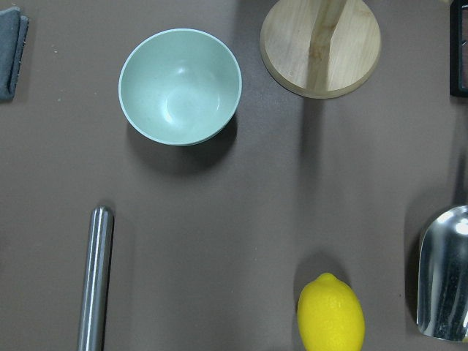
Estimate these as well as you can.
Of the lemon located at (330,317) and the scoop located at (442,281), the camera is closer to the lemon.
The physical width of the pale green bowl located at (180,80) comes out to 0.134 m.
From the look of it, the pale green bowl located at (180,80) is 0.420 m from the camera.
